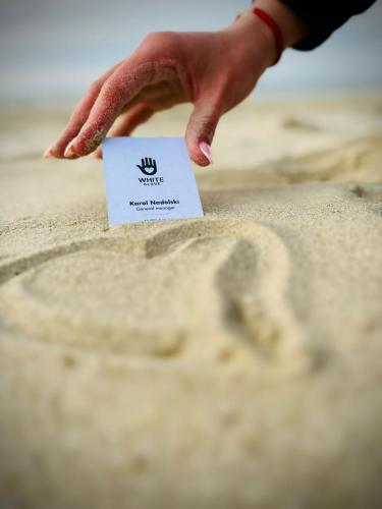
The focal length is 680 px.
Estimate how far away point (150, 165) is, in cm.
37.3
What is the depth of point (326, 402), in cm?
24.0
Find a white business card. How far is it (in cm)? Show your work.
Location: (149, 179)
Opposite edges: (103, 158), (201, 205)
Size in pixels = sqrt((201 - 103)**2 + (205 - 158)**2) = 109 px
Physical size ~ 5.9 cm
Distance from the camera = focal length * physical size / size in pixels = 680 * 5.9 / 109 = 36.8 cm
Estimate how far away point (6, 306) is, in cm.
28.2
